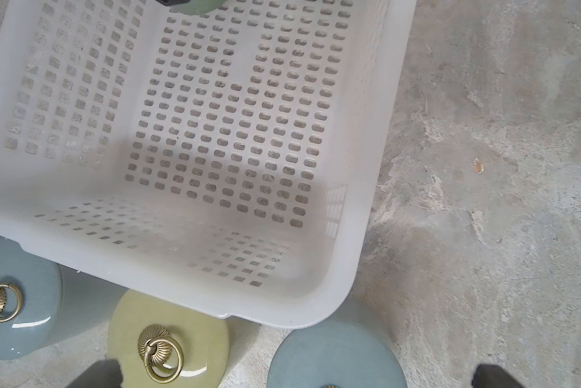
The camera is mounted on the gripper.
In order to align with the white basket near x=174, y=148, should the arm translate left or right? Left
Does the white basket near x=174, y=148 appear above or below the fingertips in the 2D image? Above
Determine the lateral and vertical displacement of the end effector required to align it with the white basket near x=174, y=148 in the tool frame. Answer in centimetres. Left 11.3 cm / down 4.8 cm
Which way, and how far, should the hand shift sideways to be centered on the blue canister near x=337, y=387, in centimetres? Right 2.2 cm
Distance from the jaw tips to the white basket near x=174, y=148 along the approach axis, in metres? 0.244 m
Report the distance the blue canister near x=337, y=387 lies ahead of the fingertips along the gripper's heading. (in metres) 0.066 m
